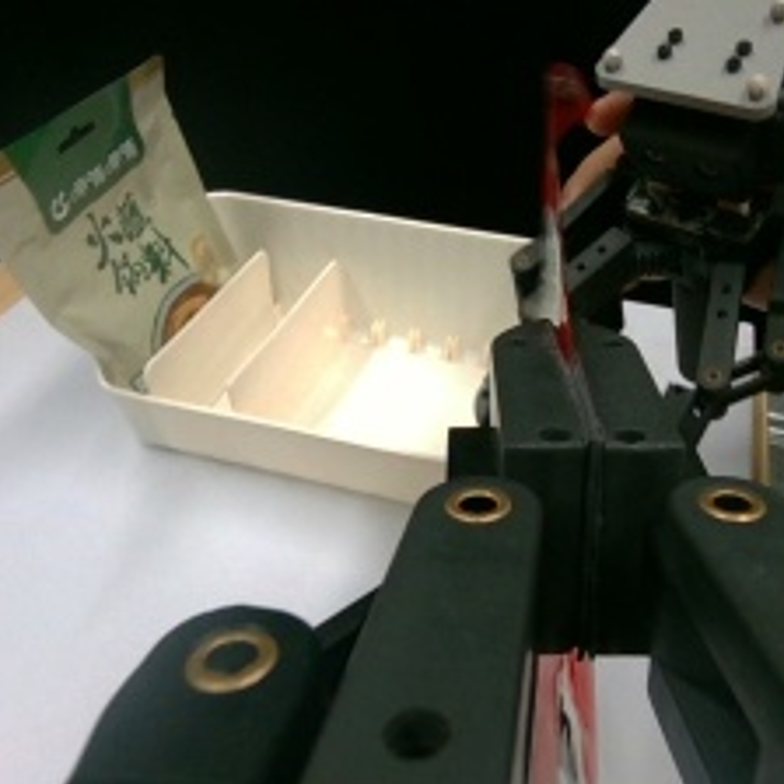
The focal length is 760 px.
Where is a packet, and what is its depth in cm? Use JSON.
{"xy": [82, 201], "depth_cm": 37.0}
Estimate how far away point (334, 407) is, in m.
0.461
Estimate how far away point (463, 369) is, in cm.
49.0
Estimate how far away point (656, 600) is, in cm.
8.4
